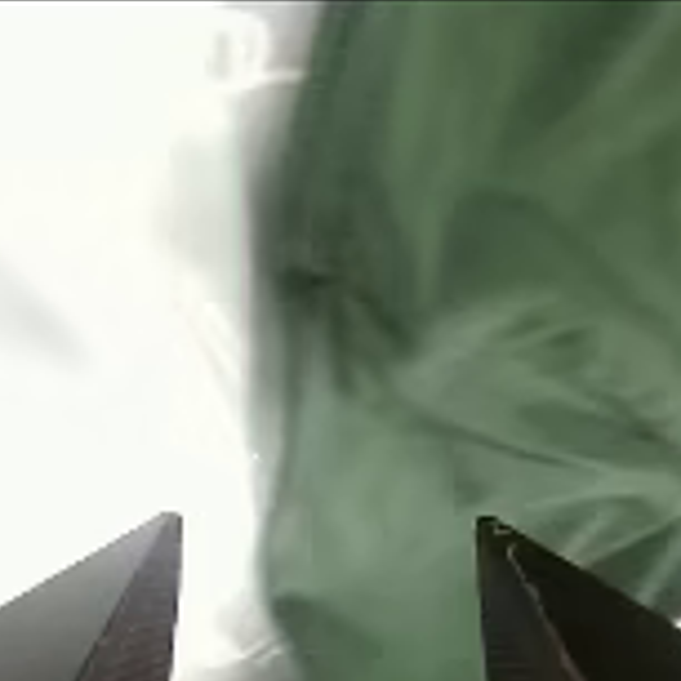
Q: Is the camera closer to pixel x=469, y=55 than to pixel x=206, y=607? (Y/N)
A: Y
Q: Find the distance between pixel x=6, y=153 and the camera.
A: Its depth is about 14.3 centimetres.
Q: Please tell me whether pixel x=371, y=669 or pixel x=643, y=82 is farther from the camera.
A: Pixel x=371, y=669 is the farther one.
